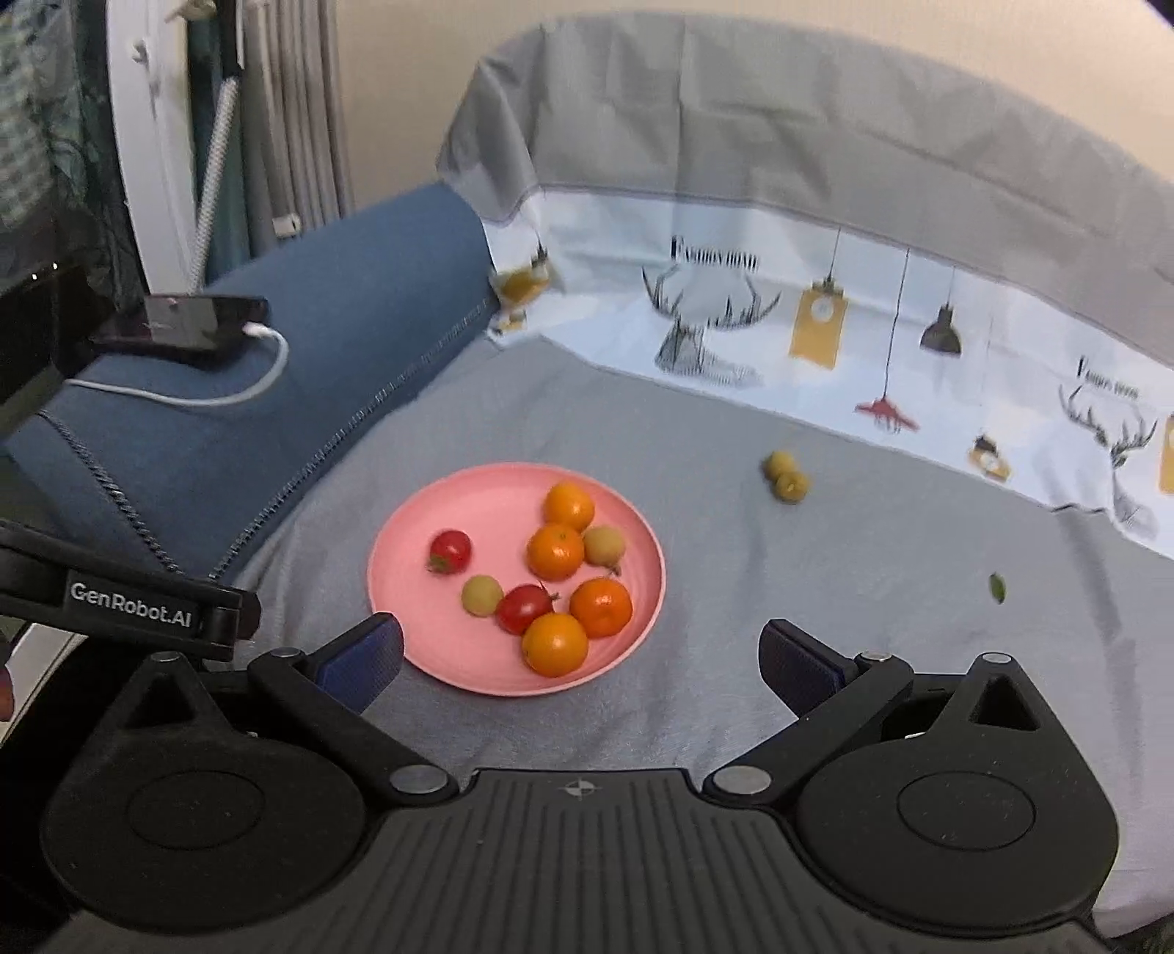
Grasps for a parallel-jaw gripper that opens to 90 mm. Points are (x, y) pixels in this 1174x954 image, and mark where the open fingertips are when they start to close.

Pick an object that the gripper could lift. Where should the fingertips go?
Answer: [[743, 454], [830, 493]]

